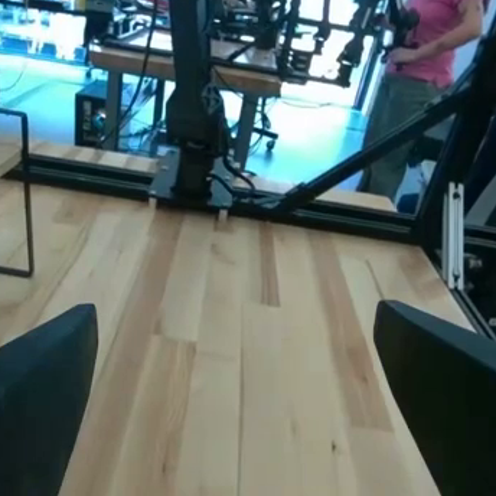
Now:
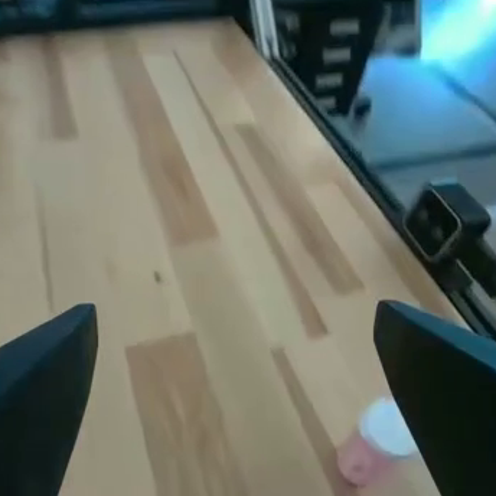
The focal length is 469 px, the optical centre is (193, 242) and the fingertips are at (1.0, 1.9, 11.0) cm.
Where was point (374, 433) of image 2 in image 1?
out of view
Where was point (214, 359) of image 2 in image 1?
out of view
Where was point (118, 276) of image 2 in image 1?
[301, 434]
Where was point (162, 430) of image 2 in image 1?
out of view
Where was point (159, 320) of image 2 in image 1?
[331, 486]
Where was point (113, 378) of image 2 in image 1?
out of view
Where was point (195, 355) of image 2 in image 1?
out of view
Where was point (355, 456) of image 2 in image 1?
out of view
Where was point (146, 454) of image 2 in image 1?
out of view
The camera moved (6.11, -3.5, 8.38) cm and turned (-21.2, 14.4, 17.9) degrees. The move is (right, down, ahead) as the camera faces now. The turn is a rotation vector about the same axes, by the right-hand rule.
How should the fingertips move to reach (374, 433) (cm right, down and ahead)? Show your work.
Match in image 1: out of view, so can't triangulate
Depth by eye ≈ 21.2 cm
Right of the camera = (x − centre x) × depth / focal length = (374 − 193) × 21.2 / 469 = 8.2 cm
Down from the camera = (y − centre y) × depth / focal length = (433 − 242) × 21.2 / 469 = 8.6 cm
From the fingertips = (right, down, depth) − fingertips = (8.2, 8.6, 21.2) − (1.0, 1.9, 11.0) = (7.2, 6.7, 10.2) cm
If I closed now, would that point be between the fingertips? no
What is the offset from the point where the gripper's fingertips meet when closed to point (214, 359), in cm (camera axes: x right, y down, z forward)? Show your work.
Match in image 1: out of view, so can't triangulate
Depth by eye ≈ 29.7 cm
Right of the camera = (x − centre x) × depth / focal length = (214 − 193) × 29.7 / 469 = 1.3 cm
Down from the camera = (y − centre y) × depth / focal length = (359 − 242) × 29.7 / 469 = 7.4 cm
From the fingertips = (right, down, depth) − fingertips = (1.3, 7.4, 29.7) − (1.0, 1.9, 11.0) = (0.3, 5.5, 18.7) cm
If I closed now, would that point be between the fingertips? no
